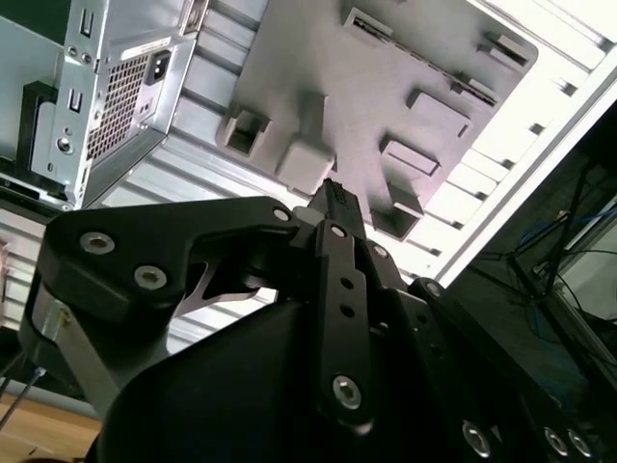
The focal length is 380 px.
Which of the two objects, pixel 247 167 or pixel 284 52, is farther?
pixel 247 167

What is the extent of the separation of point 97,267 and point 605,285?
163.2cm

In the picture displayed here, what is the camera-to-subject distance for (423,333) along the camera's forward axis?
91 millimetres

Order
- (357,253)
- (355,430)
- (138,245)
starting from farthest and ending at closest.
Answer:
(357,253)
(138,245)
(355,430)

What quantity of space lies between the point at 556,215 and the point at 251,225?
1.486 meters

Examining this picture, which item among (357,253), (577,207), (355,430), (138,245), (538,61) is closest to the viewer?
(355,430)

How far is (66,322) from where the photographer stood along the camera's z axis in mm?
76

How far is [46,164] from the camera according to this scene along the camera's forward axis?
20.6cm

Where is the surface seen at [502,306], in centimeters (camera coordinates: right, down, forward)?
(76.9, 30.6, 149.4)

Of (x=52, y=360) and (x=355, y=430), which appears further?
(x=52, y=360)

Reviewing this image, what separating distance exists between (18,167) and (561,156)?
43.7 cm

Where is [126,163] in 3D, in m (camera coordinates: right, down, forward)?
(-0.141, -0.051, 0.296)

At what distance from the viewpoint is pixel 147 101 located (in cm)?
31.4

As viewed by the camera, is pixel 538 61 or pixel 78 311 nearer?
pixel 78 311

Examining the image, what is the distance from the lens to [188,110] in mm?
358

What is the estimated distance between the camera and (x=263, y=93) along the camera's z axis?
34.1 centimetres

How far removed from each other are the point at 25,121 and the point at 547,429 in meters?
0.248

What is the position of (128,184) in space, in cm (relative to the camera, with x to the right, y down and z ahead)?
(-18.8, -4.6, 40.0)

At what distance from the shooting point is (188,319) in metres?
0.496

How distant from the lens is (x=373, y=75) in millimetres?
328

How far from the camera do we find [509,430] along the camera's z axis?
85mm

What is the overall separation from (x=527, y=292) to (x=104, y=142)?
121.4 cm

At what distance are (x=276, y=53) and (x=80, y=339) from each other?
304 millimetres
